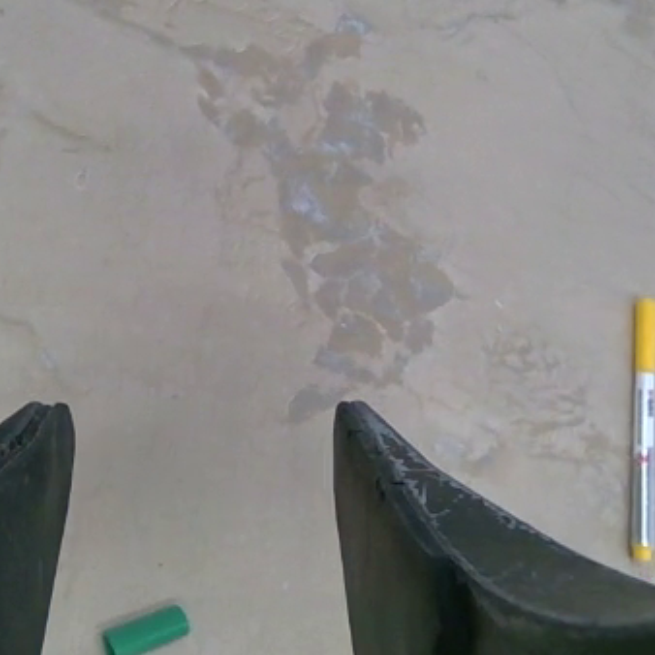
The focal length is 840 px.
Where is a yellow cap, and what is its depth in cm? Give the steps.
Pixel: (646, 318)
Edges: (644, 370), (648, 299)
Apparent size = √((648 - 644)² + (370 - 299)²) = 71 px
Actual size ≈ 4.0 cm
Distance = focal length × actual size / apparent size = 840 × 4.0 / 71 = 47.3 cm
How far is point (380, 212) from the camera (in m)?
0.401
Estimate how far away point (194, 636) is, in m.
0.318
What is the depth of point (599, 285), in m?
0.465
